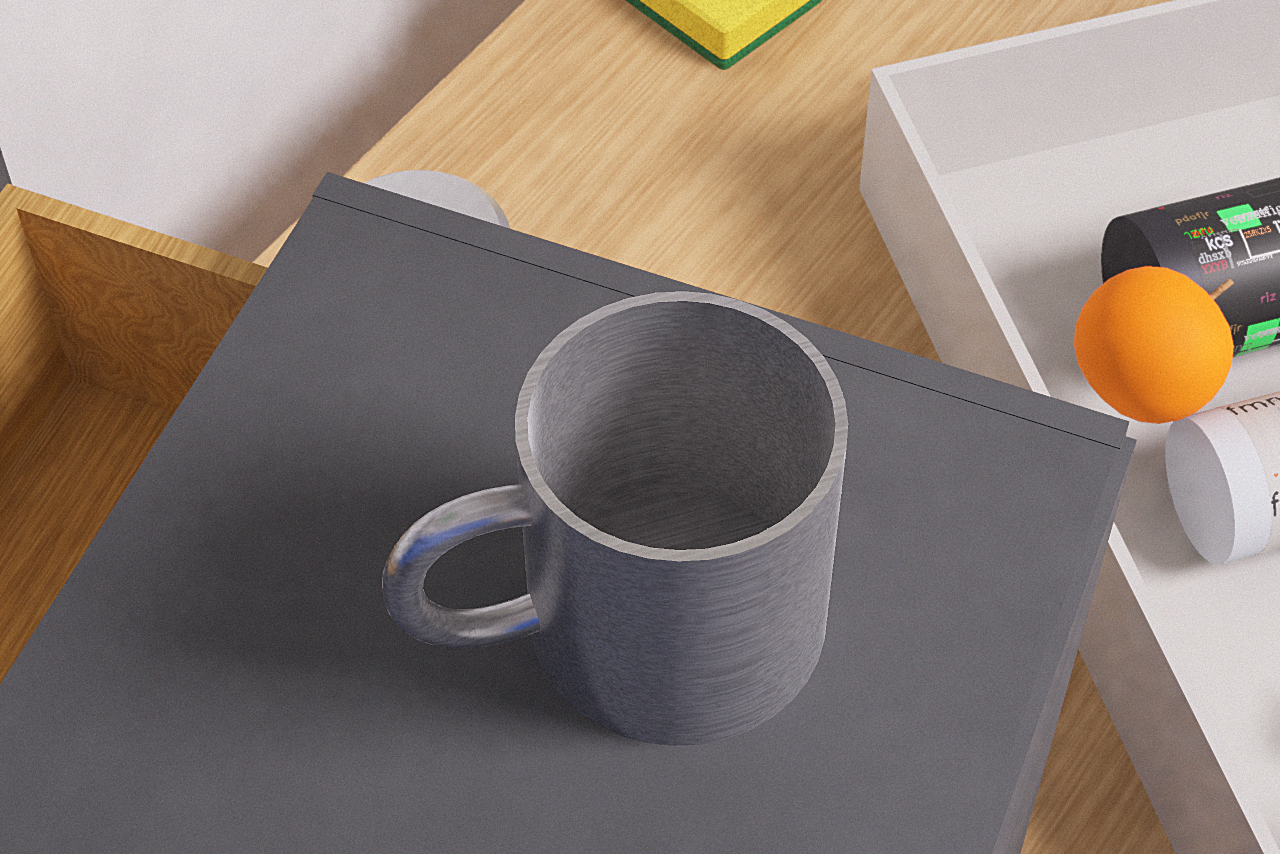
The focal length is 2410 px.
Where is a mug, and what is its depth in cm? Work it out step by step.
Position in the image: (662, 470)
Edge pixels: (561, 696), (748, 304)
Span in the image = √((748 − 561)² + (696 − 304)²) = 434 px
True span ≈ 11.3 cm
Depth = focal length × true span ÷ span in the image = 2410 × 11.3 ÷ 434 = 62.7 cm
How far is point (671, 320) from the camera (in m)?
0.59
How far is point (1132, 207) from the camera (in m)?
1.05
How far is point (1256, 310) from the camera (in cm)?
95.8
